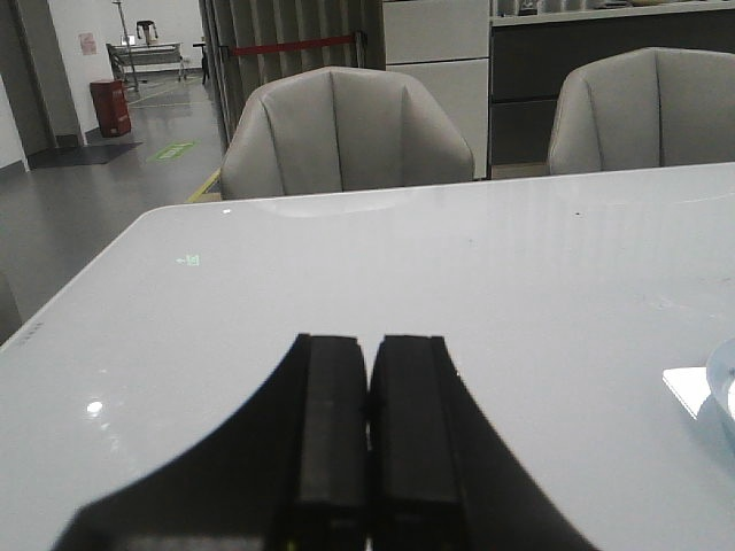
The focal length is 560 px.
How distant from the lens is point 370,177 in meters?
1.162

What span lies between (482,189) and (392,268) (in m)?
0.314

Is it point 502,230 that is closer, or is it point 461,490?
point 461,490

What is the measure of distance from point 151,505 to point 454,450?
0.132 ft

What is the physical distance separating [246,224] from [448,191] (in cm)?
31.6

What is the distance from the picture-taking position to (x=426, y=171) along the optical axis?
1.110 metres

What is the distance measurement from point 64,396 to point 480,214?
1.754 feet

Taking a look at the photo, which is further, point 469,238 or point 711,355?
point 469,238

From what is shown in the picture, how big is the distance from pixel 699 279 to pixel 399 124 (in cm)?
70.3

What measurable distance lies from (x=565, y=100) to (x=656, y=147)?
0.199m

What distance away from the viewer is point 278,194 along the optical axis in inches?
43.67

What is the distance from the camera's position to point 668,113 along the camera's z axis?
1063mm

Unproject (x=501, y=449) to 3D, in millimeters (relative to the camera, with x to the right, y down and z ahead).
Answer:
(19, 29, 82)

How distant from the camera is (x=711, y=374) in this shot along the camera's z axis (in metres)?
0.392

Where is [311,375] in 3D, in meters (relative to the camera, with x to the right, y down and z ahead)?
(-0.010, 0.022, 0.099)

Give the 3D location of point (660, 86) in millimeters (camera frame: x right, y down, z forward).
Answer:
(547, -306, 1063)

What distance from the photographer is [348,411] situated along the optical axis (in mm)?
90

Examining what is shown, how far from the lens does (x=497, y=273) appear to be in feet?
1.940

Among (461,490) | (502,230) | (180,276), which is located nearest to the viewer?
(461,490)

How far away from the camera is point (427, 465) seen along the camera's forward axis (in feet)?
0.253

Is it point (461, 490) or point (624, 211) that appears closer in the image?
point (461, 490)

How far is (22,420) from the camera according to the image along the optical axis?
0.423 m

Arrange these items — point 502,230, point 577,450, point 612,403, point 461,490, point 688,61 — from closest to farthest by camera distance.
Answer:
point 461,490 < point 577,450 < point 612,403 < point 502,230 < point 688,61
